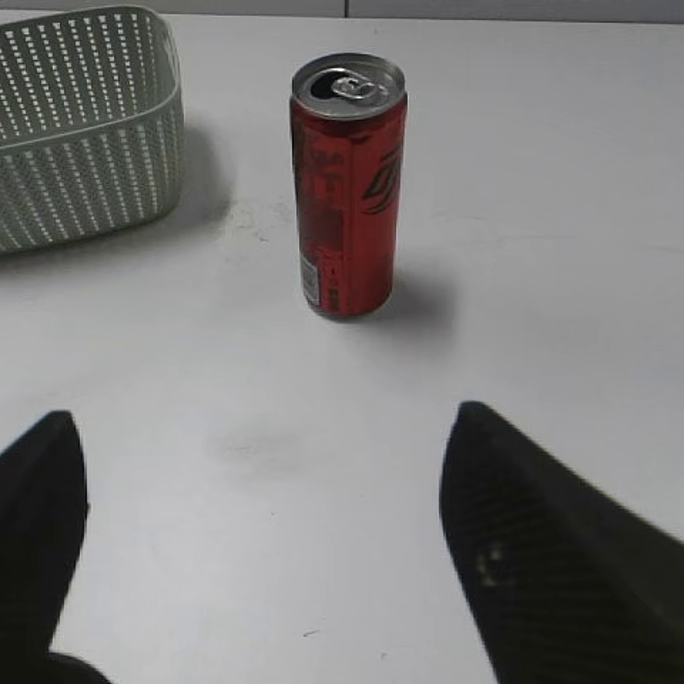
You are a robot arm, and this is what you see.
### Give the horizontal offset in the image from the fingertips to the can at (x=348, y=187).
4.2 centimetres to the right

